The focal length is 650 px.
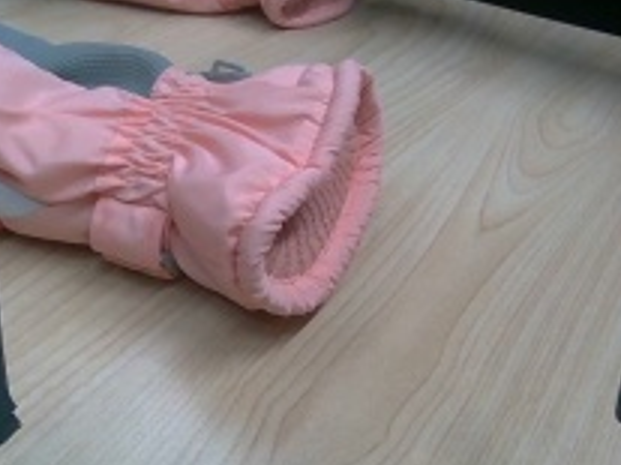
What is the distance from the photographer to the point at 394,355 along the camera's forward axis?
17.5 cm

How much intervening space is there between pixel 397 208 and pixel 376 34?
173mm

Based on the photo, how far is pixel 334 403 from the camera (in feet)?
0.524

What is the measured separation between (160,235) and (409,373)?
75 mm

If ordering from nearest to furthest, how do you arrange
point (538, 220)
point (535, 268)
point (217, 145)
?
point (217, 145) → point (535, 268) → point (538, 220)

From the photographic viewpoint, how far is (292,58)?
1.094 feet

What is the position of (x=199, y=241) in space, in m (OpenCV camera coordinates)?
(-0.028, 0.002, 0.160)

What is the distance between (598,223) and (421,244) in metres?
0.069

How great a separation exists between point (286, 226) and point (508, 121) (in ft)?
0.533

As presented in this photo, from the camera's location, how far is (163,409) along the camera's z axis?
0.498ft

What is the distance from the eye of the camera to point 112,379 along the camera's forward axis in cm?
15.7

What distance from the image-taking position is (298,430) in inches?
5.97

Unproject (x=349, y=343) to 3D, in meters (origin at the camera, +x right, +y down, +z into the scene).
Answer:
(0.010, 0.030, 0.177)

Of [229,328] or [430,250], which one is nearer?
[229,328]

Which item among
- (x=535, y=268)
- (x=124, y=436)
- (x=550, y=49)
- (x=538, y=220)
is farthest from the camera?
(x=550, y=49)

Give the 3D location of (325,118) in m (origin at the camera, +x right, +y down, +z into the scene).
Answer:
(0.003, -0.030, 0.177)

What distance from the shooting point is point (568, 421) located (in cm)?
16.3

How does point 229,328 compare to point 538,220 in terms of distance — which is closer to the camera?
point 229,328

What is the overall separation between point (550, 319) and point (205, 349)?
3.93 inches

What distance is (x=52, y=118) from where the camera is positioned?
0.176 metres

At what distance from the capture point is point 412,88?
1.041 ft

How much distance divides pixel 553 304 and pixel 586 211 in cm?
5.9
